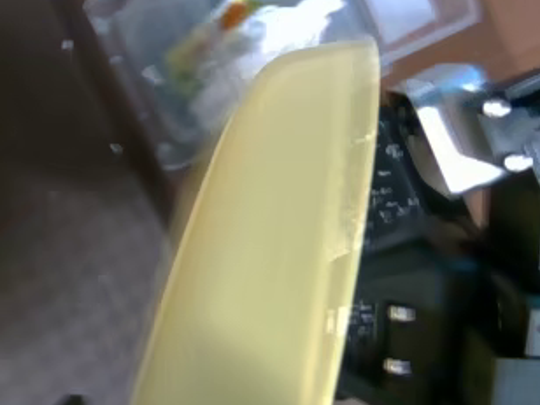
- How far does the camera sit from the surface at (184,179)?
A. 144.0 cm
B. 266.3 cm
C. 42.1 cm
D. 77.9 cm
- C
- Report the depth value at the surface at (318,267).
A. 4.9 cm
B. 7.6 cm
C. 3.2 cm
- B
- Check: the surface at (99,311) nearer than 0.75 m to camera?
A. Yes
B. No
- A
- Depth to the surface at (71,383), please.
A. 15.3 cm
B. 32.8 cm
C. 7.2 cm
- B
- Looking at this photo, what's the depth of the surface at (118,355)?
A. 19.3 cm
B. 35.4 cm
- B
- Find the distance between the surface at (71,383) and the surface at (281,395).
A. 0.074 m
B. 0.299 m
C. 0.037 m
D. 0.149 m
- B
